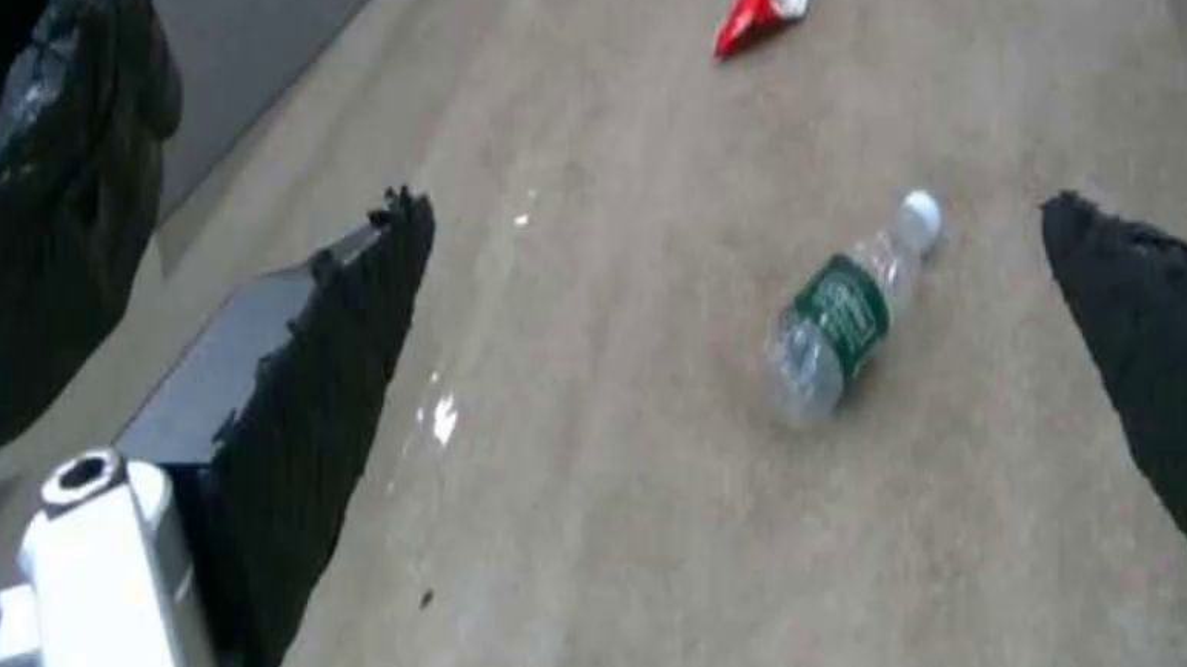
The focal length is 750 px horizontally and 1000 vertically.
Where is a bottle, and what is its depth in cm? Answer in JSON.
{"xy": [843, 312], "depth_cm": 50.8}
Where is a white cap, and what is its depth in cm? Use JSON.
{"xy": [920, 217], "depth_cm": 57.2}
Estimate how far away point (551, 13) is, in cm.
102.3
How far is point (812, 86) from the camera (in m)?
0.760
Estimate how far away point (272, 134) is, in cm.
105.6
